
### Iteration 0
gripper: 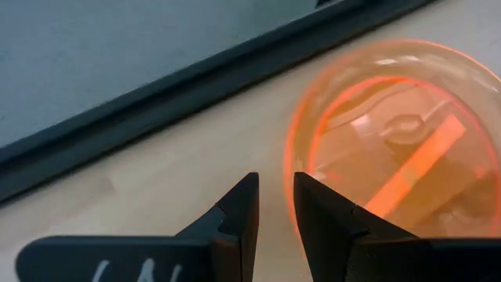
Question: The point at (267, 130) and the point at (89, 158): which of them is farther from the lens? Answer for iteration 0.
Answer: The point at (267, 130)


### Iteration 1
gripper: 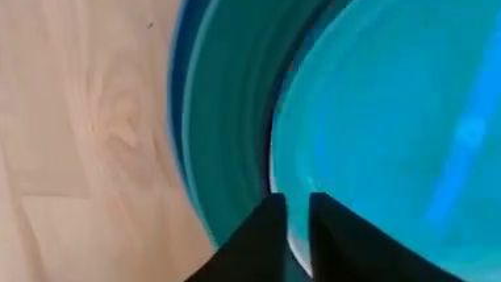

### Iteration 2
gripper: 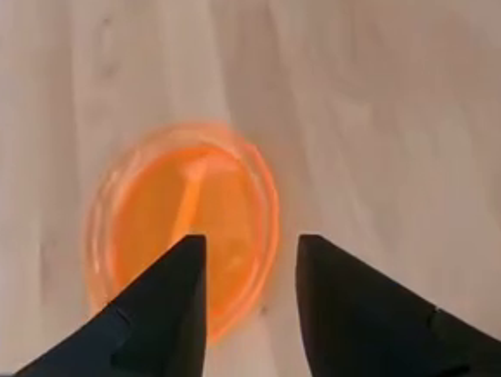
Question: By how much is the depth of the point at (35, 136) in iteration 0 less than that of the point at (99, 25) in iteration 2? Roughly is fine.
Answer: 380 mm

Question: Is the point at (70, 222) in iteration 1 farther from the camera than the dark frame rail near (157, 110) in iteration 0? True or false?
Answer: True


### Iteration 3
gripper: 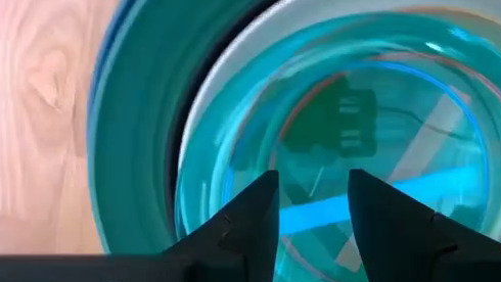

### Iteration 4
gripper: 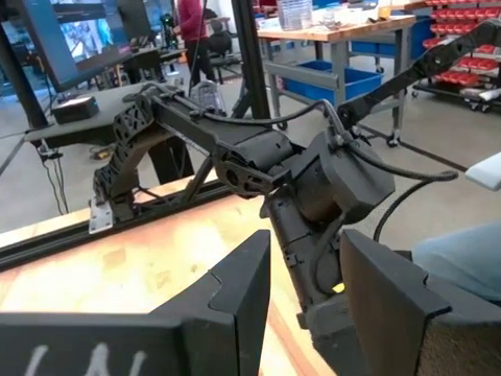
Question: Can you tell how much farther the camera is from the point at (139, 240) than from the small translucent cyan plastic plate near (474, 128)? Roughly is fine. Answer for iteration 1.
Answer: Approx. 89 mm

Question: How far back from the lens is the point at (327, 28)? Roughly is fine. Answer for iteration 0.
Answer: Approx. 138 mm

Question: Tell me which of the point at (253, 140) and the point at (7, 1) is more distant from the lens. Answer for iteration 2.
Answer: The point at (7, 1)

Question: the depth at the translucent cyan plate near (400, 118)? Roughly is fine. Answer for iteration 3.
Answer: Approx. 144 mm

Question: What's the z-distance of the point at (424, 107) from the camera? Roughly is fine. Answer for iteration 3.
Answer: Approx. 141 mm

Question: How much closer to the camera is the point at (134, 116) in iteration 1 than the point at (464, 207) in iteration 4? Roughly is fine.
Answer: 1767 mm

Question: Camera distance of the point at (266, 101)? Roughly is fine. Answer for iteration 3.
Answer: Approx. 141 mm

